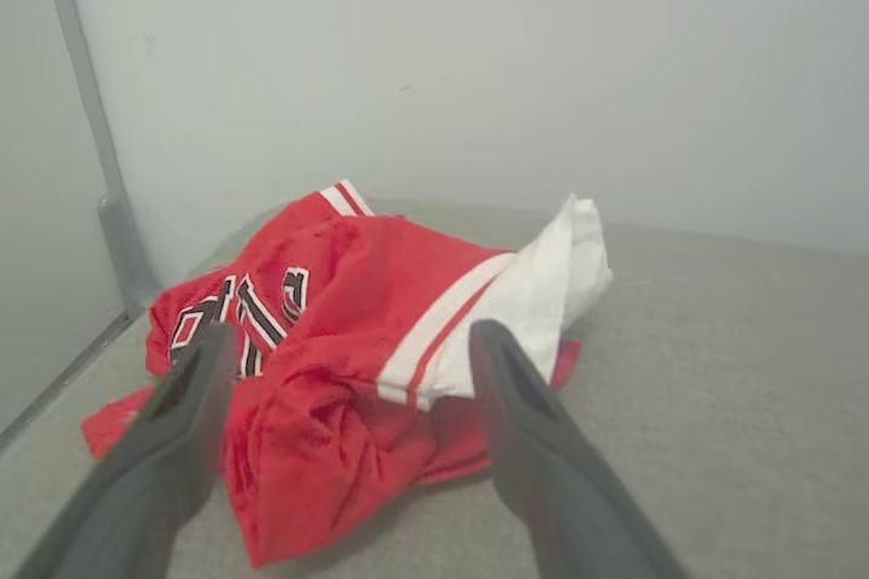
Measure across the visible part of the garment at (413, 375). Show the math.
True size: about 14.6 cm
Opposite edges: (323, 190), (463, 475)
Size in pixels = sqrt((463 - 323)^2 + (475 - 190)^2) = 318 px
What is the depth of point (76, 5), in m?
0.659
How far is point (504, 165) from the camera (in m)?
0.607
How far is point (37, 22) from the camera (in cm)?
62.0
